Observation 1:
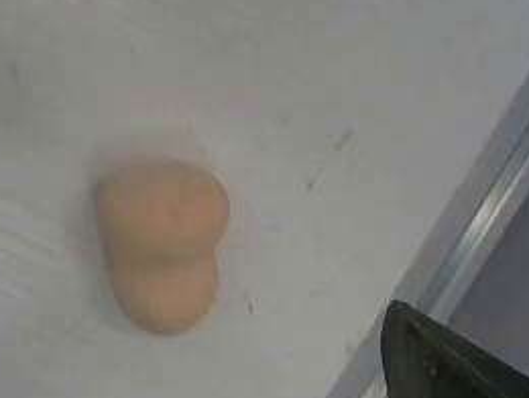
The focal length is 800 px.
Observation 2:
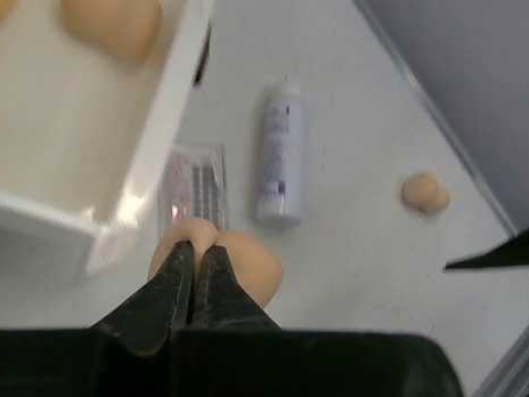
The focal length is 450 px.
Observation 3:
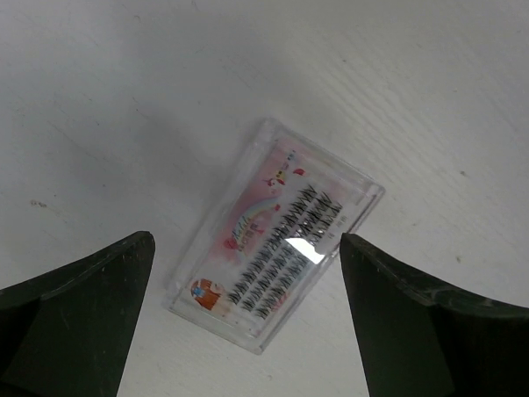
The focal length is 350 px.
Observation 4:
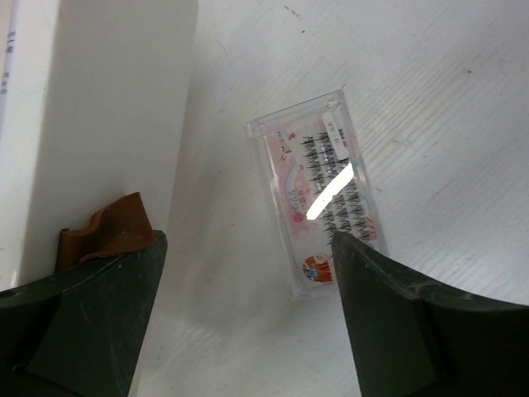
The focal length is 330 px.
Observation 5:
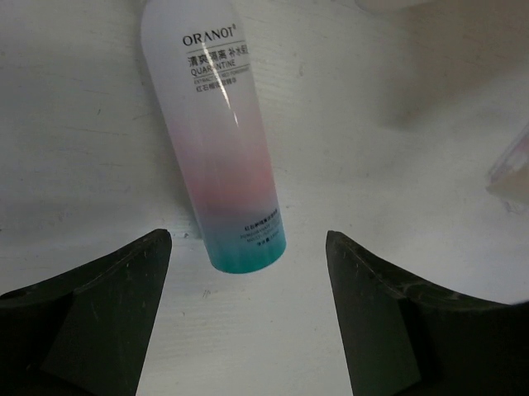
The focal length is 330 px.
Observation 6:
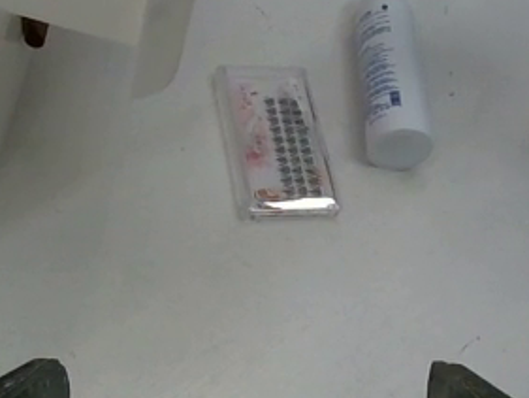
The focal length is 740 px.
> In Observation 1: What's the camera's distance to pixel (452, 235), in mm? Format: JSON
{"result_mm": 310}
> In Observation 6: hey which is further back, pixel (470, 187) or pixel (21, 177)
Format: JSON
{"result": "pixel (470, 187)"}
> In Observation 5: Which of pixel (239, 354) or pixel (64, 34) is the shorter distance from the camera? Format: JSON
{"result": "pixel (64, 34)"}
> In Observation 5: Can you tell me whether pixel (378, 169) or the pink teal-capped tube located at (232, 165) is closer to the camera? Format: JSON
{"result": "pink teal-capped tube located at (232, 165)"}
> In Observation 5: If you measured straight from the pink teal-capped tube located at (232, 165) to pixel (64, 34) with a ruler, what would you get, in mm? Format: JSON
{"result_mm": 94}
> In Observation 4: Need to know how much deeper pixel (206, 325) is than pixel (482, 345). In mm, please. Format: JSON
{"result_mm": 179}
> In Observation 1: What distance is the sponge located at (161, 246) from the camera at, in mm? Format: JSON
{"result_mm": 225}
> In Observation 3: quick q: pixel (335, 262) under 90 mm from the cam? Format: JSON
{"result": false}
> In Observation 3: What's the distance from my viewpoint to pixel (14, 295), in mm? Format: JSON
{"result_mm": 77}
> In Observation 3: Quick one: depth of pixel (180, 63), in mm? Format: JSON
{"result_mm": 152}
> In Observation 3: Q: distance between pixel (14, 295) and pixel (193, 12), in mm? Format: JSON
{"result_mm": 125}
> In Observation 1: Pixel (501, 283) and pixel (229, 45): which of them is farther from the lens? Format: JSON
{"result": "pixel (501, 283)"}
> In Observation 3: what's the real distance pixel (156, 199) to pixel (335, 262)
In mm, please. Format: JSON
{"result_mm": 99}
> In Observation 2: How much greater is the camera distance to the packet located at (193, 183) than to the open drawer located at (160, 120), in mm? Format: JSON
{"result_mm": 244}
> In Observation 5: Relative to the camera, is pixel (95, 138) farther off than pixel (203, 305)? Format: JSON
{"result": false}
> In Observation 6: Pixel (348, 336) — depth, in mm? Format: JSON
{"result_mm": 435}
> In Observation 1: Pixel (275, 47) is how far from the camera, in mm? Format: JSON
{"result_mm": 255}
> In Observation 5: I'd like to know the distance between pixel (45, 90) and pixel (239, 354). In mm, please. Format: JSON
{"result_mm": 208}
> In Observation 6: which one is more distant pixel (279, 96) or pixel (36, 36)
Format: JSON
{"result": "pixel (279, 96)"}
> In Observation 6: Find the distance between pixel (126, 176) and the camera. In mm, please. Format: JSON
{"result_mm": 459}
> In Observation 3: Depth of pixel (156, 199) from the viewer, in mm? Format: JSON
{"result_mm": 175}
